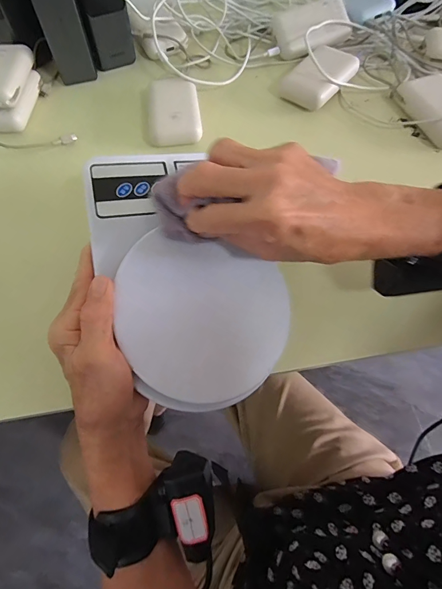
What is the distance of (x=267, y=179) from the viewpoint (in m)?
0.218

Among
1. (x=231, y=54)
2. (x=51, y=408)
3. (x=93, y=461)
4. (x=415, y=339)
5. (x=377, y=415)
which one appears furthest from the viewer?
(x=377, y=415)

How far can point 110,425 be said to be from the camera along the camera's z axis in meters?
0.249

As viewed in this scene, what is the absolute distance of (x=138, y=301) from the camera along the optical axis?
0.259 m

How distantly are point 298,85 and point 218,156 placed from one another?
10.68 inches

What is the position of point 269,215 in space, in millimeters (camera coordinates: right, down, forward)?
(28, -49, 212)

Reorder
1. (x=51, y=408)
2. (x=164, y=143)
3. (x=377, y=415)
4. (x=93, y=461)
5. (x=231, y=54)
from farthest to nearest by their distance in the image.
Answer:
(x=377, y=415) > (x=231, y=54) > (x=164, y=143) > (x=51, y=408) > (x=93, y=461)

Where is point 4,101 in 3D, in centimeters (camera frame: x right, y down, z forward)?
(-26.4, -23.5, 37.7)

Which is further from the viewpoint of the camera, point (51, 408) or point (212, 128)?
point (212, 128)

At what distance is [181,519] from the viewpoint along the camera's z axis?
27.6 centimetres

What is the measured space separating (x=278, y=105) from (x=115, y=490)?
45.4 cm

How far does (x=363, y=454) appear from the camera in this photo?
0.510 metres

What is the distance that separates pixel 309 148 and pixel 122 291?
312 millimetres

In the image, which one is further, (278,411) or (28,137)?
(278,411)

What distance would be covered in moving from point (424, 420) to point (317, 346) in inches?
35.76

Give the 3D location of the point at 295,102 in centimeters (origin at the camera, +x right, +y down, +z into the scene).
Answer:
(9.5, -25.0, 43.7)

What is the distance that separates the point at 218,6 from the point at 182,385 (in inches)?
21.54

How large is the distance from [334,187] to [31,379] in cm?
29.5

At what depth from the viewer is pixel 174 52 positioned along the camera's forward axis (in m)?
0.465

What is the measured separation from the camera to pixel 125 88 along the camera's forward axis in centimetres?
45.1

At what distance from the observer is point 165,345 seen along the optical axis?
262mm

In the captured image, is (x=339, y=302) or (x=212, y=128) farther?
(x=212, y=128)

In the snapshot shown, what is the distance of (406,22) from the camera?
48.8 centimetres
